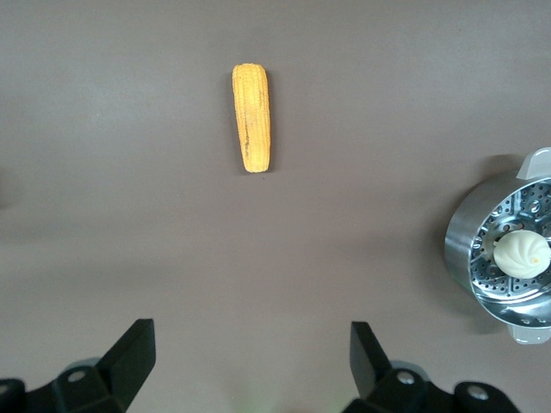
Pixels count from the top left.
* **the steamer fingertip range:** 42.7 centimetres
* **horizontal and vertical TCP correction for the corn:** Left 2.0 centimetres, up 15.1 centimetres
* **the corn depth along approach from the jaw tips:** 32.6 centimetres
